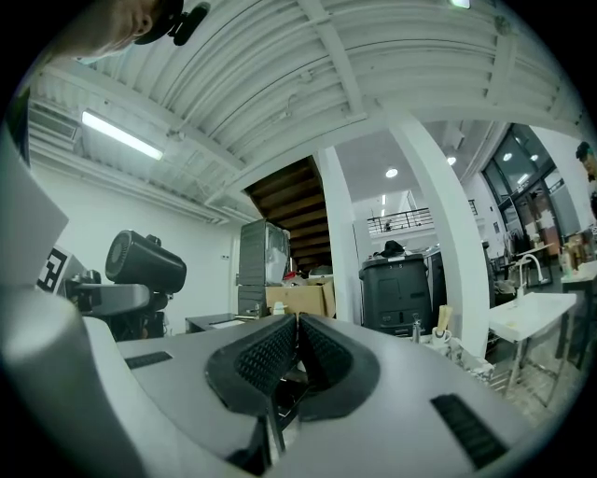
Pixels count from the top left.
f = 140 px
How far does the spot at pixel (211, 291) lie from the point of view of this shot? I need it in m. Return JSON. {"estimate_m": 2.723}
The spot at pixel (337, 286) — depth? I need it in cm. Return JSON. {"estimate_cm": 108.7}
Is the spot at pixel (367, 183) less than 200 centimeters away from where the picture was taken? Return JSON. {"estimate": false}
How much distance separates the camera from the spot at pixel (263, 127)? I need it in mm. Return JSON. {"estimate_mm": 1362}
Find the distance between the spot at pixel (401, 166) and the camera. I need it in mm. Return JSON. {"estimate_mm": 4679}
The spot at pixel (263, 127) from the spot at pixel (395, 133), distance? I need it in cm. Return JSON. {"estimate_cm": 142.8}
